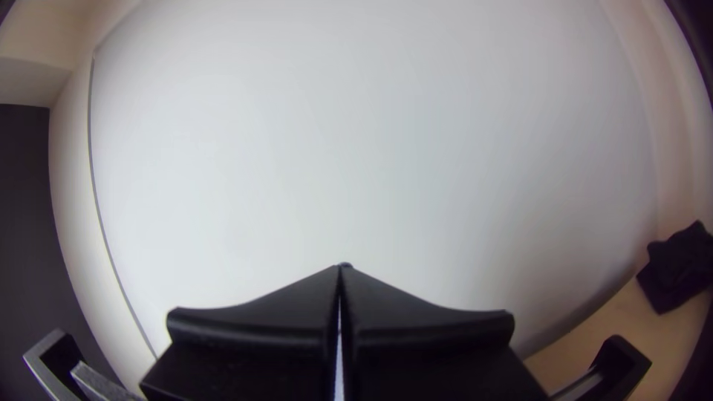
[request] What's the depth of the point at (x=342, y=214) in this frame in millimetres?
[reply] 456
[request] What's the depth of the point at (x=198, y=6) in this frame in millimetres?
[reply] 429
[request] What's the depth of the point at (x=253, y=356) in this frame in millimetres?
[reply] 38
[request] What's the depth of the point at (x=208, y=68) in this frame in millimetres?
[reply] 454
